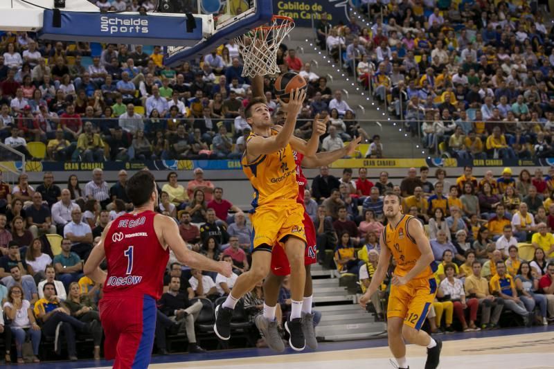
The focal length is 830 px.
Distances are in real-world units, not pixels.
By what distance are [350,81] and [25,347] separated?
1360cm

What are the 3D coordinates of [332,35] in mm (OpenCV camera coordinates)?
(1736, -4637, 25719)

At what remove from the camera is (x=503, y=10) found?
3016 cm

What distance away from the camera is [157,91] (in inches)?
753

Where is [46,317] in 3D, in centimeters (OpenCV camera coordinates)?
(-372, 214, 1331)

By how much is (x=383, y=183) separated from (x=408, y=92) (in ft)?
18.3

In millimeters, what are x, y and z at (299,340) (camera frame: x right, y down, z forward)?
(213, 1472, 7801)

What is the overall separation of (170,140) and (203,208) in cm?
182

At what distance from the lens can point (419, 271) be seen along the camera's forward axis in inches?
357

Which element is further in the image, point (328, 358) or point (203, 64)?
point (203, 64)

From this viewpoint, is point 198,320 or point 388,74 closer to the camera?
point 198,320

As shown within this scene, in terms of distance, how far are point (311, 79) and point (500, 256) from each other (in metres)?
8.11

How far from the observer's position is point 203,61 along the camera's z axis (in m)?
21.8

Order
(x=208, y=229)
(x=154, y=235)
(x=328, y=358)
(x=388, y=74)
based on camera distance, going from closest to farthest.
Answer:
(x=154, y=235) < (x=328, y=358) < (x=208, y=229) < (x=388, y=74)

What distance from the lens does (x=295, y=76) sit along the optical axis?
783 centimetres

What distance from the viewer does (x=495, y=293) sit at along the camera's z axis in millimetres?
16875

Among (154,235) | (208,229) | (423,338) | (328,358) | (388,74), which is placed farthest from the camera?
(388,74)

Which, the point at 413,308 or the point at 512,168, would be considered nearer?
the point at 413,308

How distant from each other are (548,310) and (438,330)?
9.63ft

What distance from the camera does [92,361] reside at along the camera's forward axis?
13156 mm

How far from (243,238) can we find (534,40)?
1690cm

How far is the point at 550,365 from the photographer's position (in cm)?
987

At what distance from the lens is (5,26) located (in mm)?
8914
